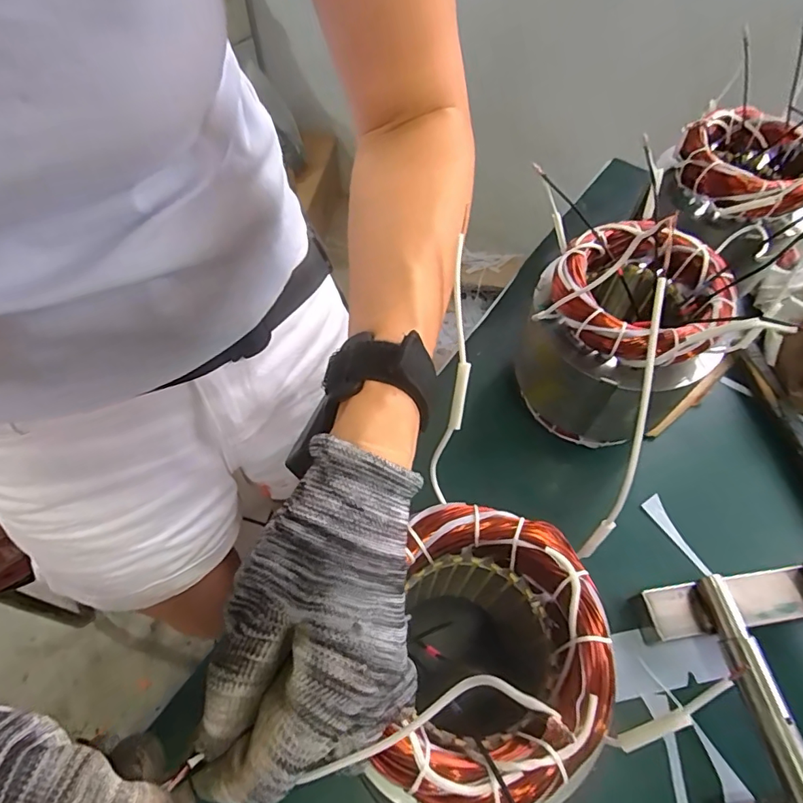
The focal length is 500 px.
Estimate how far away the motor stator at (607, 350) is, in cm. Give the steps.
Opposite edges: (622, 221), (622, 444)
Physical size ≈ 19.1 cm
Size in pixels = 444 - 221 = 223 px
Depth = focal length × physical size / size in pixels = 500 × 19.1 / 223 = 42.8 cm
